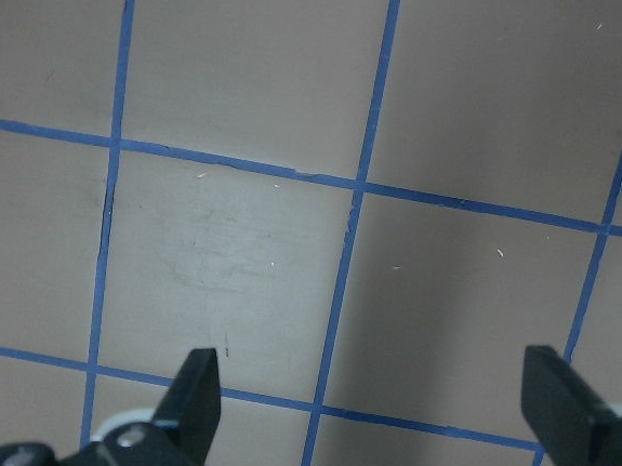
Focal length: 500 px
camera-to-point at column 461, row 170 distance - 48.0 centimetres
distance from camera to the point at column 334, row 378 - 51.1 centimetres
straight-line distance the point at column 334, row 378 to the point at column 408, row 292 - 11.7 centimetres
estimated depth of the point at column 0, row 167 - 50.2 centimetres
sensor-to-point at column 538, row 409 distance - 12.8 centimetres
